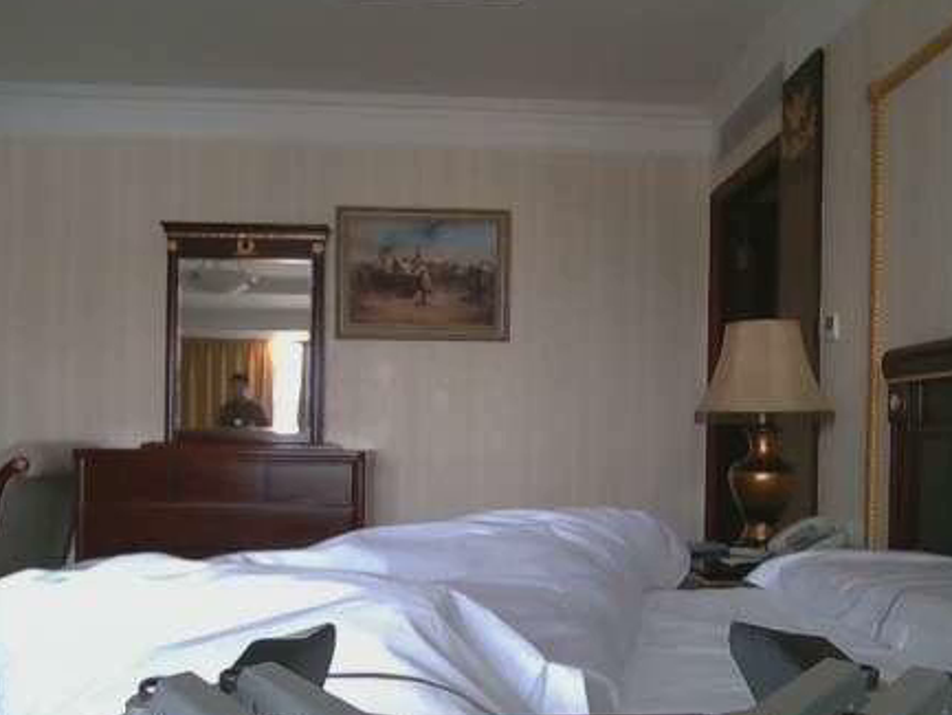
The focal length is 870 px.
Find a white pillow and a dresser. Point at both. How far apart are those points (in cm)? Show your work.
White pillow: at (950, 612), depth ~ 143.1 cm
Dresser: at (183, 498), depth ~ 341.6 cm
Gap in the image plane ~ 196.1 cm
Depth gap = 341.6 - 143.1 = 198.5 cm
Total distance = sqrt(gap in the image plane**2 + depth gap**2) = sqrt(196.1**2 + 198.5**2) = 279.0 cm
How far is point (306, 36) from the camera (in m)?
3.30
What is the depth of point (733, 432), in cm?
384.8
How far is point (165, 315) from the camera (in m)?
3.82
